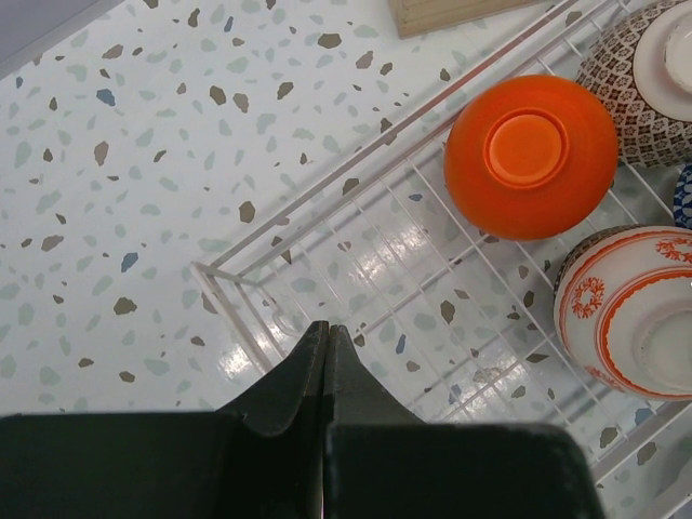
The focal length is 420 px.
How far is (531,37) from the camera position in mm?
375

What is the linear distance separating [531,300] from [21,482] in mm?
359

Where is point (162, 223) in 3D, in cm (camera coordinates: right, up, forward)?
(-16.5, 3.4, 36.3)

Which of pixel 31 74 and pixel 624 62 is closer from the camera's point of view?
pixel 624 62

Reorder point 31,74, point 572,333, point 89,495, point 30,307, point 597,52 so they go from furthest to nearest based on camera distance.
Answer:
point 31,74 → point 30,307 → point 597,52 → point 572,333 → point 89,495

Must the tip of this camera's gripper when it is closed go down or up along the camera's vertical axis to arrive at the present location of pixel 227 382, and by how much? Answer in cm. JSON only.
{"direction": "down", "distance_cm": 7.3}

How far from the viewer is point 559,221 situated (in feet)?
0.879

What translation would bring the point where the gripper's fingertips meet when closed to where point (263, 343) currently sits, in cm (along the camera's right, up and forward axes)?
(-6.6, -4.2, 19.9)

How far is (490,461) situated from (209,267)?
23.5 cm

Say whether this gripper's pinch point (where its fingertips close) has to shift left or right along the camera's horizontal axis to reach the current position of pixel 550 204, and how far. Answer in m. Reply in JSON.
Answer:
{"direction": "right", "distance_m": 0.129}

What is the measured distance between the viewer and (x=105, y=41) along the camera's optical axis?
387 millimetres

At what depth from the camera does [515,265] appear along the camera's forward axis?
1.147 ft

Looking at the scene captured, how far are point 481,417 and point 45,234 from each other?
402mm

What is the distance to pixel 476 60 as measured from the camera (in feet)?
1.227

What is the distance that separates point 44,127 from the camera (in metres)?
0.378

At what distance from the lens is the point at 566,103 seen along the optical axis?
24.7 cm

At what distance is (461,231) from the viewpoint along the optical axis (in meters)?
0.355

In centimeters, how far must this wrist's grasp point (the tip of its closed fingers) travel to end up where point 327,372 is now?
4.6

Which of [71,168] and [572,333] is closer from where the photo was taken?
[572,333]

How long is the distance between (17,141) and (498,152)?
0.413 meters

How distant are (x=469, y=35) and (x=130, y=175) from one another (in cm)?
32.9

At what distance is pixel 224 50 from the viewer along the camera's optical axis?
383 millimetres

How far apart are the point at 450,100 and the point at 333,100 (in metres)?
0.103

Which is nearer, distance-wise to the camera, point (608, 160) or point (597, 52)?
point (608, 160)

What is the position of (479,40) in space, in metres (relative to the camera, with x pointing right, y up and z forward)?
(0.114, 0.200, 0.376)

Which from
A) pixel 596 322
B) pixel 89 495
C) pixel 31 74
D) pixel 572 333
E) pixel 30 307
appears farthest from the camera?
pixel 31 74

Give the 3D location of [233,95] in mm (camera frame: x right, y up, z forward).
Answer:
(-108, 150, 377)
